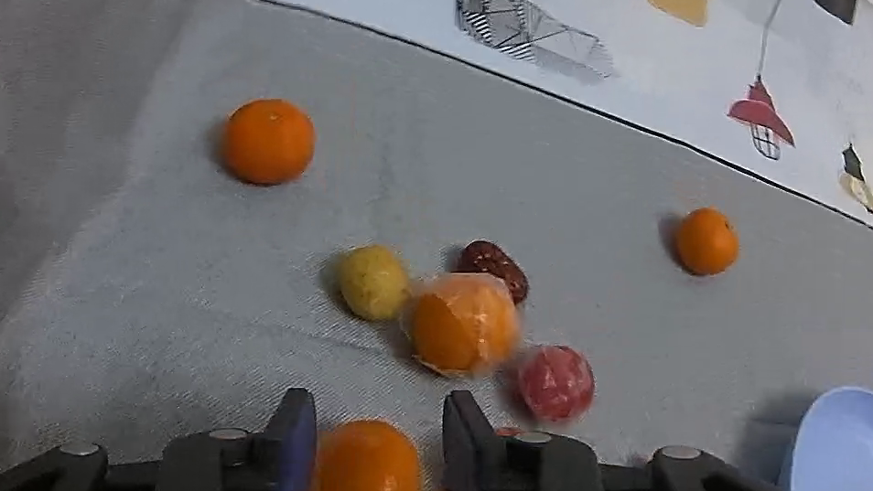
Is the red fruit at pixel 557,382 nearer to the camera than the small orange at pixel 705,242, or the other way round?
The nearer one is the red fruit.
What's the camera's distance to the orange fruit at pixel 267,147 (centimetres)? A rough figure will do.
27 centimetres, roughly.
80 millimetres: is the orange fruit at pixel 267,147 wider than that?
no
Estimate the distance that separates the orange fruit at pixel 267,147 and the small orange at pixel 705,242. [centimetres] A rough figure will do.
My estimate is 24 centimetres.
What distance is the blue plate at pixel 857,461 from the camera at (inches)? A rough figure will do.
12 inches from the camera.
